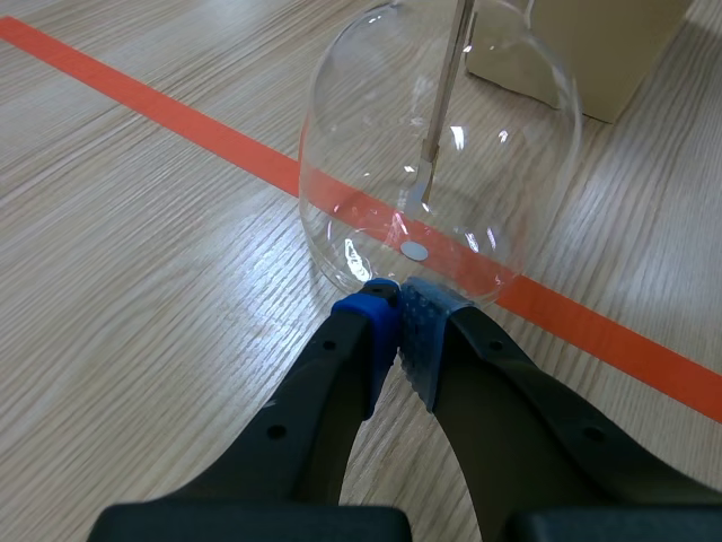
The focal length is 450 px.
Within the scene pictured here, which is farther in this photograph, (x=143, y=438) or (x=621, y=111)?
(x=621, y=111)

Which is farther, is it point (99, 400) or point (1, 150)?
point (1, 150)

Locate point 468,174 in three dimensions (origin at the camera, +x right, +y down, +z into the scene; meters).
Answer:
(0.052, -0.053, 0.221)

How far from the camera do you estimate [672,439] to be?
15.4 centimetres

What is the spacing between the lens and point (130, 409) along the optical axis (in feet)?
0.493

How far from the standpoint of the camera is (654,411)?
0.159 m

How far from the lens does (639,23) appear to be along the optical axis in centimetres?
21.5

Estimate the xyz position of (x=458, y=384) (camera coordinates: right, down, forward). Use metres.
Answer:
(0.021, 0.023, 0.098)

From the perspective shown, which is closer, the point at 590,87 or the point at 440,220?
the point at 440,220

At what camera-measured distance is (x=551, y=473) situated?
0.067m

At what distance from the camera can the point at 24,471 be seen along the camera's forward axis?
0.138m

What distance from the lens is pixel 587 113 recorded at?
25.6 centimetres

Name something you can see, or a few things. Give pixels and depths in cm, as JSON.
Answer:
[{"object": "cardboard box", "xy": [577, 45], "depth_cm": 23.5}]

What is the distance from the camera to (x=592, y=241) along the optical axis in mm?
204

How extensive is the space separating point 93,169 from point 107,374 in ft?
0.359

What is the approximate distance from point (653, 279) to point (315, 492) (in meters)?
0.188

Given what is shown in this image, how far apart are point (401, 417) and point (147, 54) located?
26.1 centimetres

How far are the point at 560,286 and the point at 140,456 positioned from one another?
17.1 centimetres
